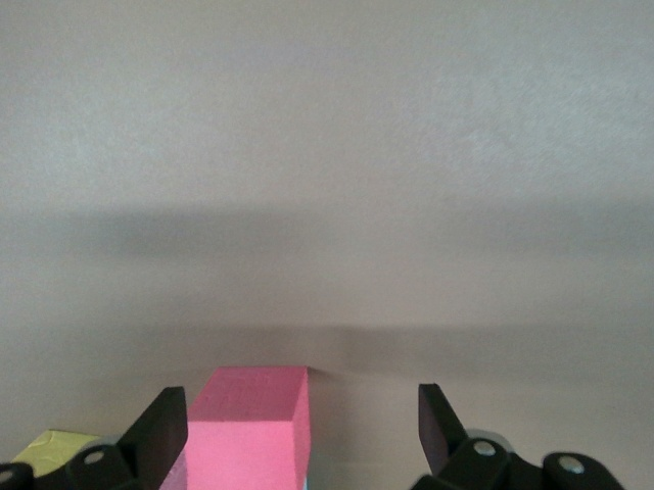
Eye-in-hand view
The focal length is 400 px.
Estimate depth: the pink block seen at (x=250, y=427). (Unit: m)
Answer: 0.190 m
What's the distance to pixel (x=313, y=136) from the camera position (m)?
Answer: 0.230 m
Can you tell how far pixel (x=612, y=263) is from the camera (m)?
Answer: 0.233 m
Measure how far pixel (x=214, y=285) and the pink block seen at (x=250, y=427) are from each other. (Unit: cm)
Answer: 9.3 cm
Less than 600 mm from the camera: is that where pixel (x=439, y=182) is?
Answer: Yes
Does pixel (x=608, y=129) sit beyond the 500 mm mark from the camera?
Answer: No
